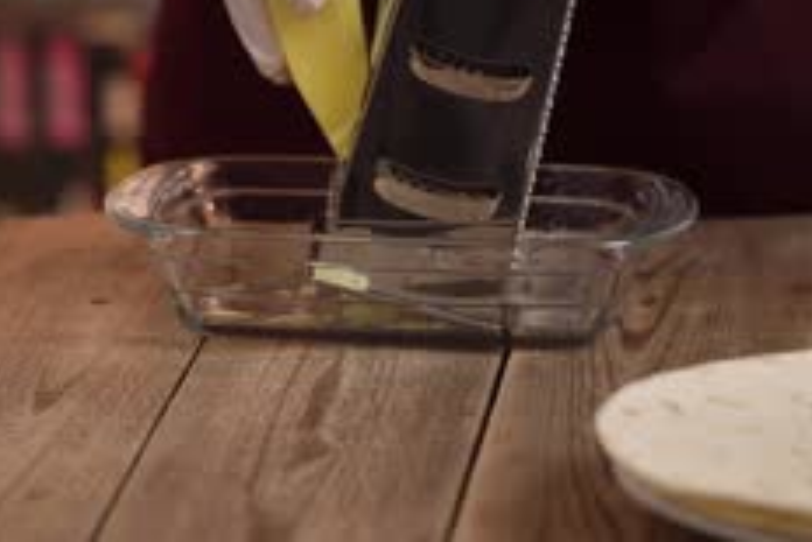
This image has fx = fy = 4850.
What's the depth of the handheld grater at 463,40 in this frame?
Approx. 2.06 m.
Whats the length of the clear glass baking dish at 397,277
Approx. 0.24 m.
